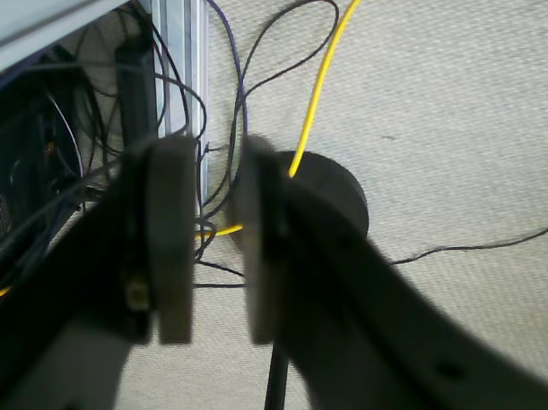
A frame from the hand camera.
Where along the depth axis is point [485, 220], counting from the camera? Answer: about 28.0 inches
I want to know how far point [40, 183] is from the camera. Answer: about 26.1 inches
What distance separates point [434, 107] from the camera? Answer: about 24.8 inches
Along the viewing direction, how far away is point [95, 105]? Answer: about 26.3 inches
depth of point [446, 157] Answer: about 26.1 inches
